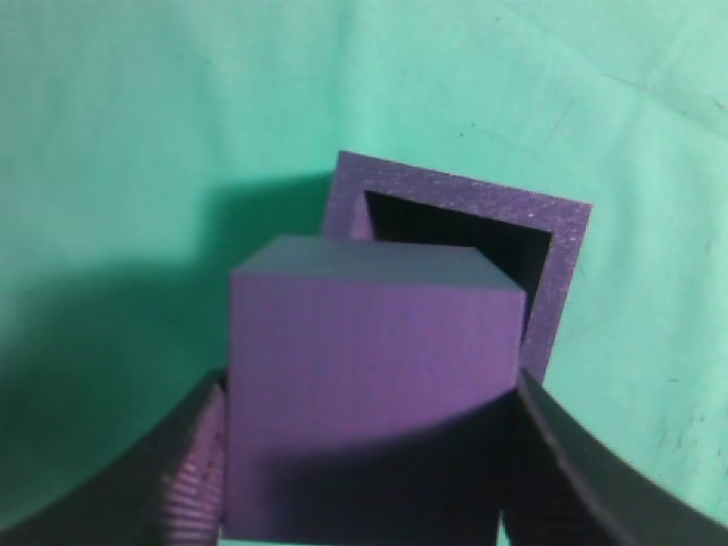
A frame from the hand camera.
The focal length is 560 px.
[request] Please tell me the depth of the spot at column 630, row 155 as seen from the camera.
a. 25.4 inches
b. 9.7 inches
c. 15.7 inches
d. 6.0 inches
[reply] b
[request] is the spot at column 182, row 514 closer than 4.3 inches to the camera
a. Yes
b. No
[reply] a
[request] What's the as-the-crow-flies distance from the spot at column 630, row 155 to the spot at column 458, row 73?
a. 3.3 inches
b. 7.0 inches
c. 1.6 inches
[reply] a
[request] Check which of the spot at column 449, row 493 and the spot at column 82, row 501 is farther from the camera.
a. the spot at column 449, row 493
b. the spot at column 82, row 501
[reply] a
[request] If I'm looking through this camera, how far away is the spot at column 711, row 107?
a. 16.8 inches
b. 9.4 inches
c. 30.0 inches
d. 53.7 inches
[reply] b
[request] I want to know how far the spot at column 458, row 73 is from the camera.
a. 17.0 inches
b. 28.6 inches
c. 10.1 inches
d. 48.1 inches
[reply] c
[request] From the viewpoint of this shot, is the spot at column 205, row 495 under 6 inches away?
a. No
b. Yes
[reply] b
